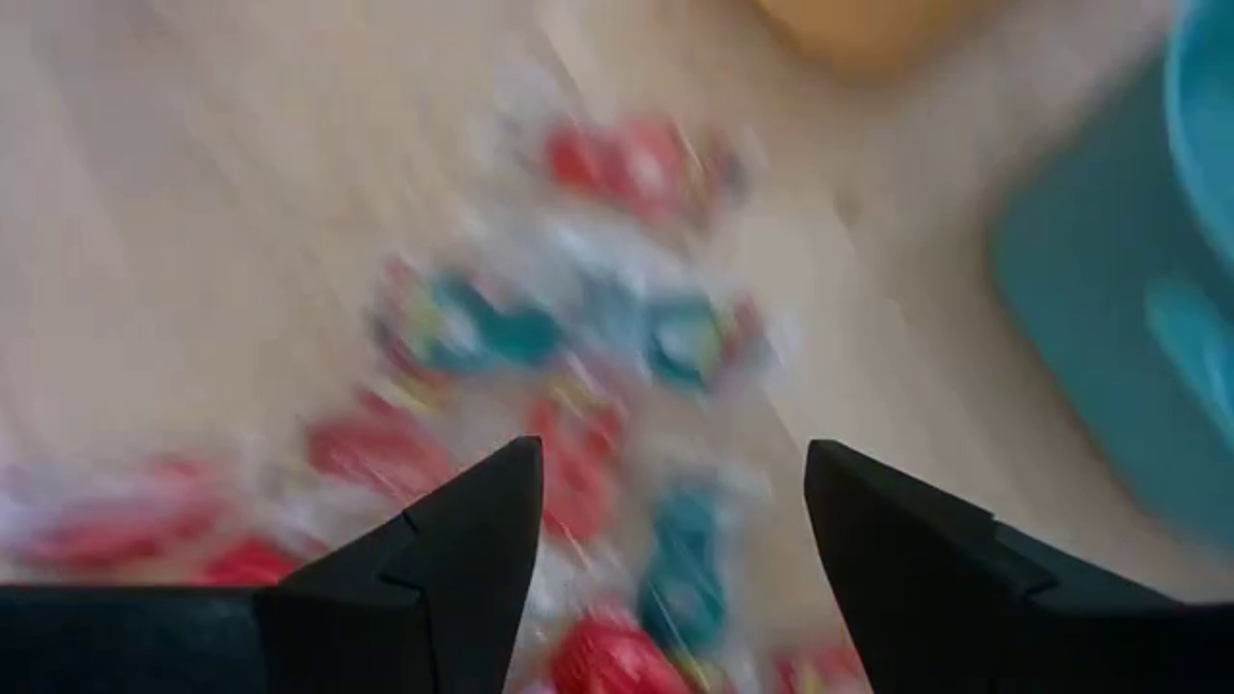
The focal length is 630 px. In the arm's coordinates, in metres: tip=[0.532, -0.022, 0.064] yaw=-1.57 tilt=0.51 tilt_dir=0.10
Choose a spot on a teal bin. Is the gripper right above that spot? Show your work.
Teal bin: pixel (1115, 228)
Where the gripper would land: (668, 453)
Offset right in the image ≈ 0.088 m
Offset up in the image ≈ 0.044 m
Image right, in the arm's axes = (cos(yaw), sin(yaw)) = (cos(-1.57), sin(-1.57)) = (0.001, -1.000)
Image up, in the arm's axes = (-sin(yaw), cos(yaw)) = (1.000, 0.001)
Move = offset right × image right + offset up × image up = 0.088 × (0.001, -1.000) + 0.044 × (1.000, 0.001) = (0.044, -0.088) m
Target = tip + move = (0.532, -0.022) + (0.044, -0.088) = (0.576, -0.110) m
Length of the move = √(0.044² + (-0.088)²) = 0.098 m
Lined up (within 0.02 m)? 0.098 ≥ 0.02, so no
